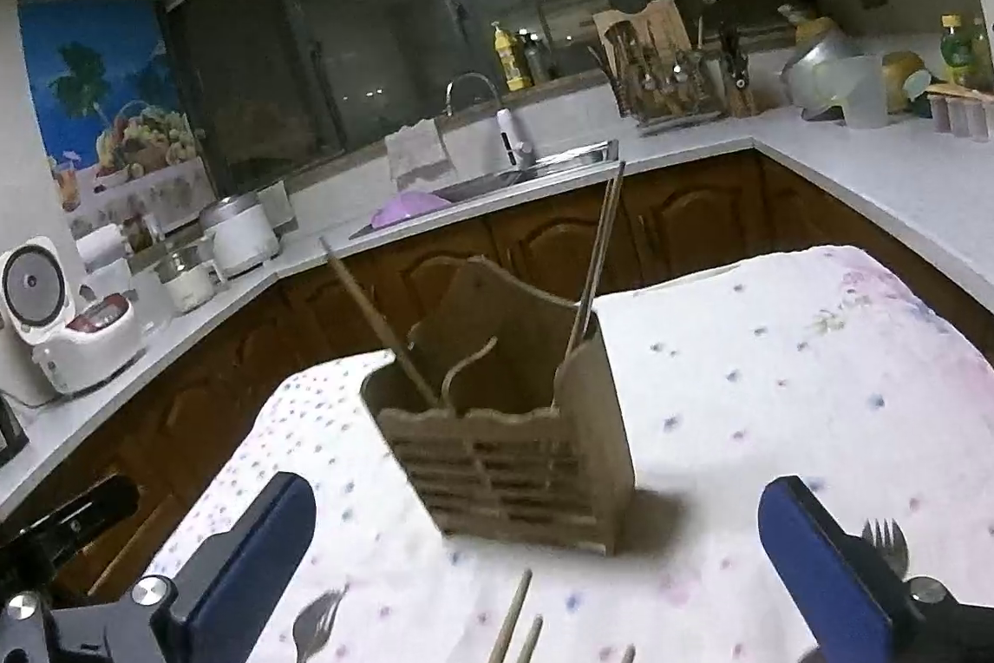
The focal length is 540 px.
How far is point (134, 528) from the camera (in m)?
0.870
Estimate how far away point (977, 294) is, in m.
0.356
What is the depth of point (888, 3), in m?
1.052
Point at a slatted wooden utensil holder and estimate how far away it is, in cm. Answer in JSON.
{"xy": [519, 453], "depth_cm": 30.6}
